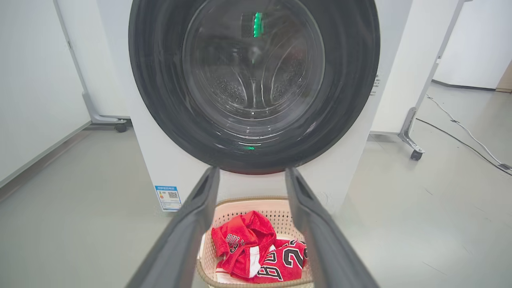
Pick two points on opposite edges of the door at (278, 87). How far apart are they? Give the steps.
True size ≈ 44.3 cm
Edge pixels: (137, 87), (371, 87)
Size in pixels = 371 - 137 = 234 px
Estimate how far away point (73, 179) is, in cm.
72.3
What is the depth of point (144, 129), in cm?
46.1
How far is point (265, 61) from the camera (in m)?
0.414
